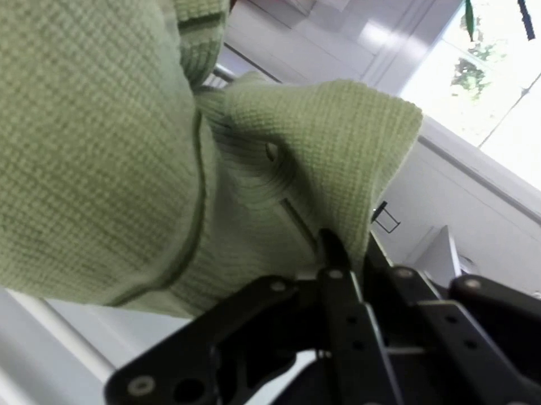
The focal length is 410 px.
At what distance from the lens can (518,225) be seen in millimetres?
1411

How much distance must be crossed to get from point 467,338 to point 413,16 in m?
1.546

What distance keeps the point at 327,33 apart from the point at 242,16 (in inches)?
14.03

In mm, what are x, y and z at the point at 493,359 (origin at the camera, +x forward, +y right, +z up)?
(82, 44, -31)

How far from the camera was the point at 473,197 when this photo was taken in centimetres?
144.4

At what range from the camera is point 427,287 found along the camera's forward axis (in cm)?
11.8

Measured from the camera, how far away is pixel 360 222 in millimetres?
147

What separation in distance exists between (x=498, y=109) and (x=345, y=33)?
0.590m

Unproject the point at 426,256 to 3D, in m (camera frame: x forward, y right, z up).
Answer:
(1.413, 0.536, -0.185)

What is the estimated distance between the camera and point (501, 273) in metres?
1.456

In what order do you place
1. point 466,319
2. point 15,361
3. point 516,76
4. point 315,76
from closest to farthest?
point 466,319
point 15,361
point 516,76
point 315,76

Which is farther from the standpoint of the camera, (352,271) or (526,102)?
(526,102)

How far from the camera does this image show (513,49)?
4.387ft

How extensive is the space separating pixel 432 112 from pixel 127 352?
1465 millimetres

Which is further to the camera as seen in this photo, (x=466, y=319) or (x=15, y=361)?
(x=15, y=361)

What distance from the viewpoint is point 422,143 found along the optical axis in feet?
4.826

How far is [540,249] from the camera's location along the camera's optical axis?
1.401 metres

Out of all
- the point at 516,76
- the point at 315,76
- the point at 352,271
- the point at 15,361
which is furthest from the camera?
the point at 315,76

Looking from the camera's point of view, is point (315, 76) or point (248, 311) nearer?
point (248, 311)

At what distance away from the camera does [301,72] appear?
5.175 ft

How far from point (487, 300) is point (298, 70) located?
61.48 inches

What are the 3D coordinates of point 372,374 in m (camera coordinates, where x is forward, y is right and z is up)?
(0.077, 0.019, -0.032)

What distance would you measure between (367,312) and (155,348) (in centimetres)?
5.0
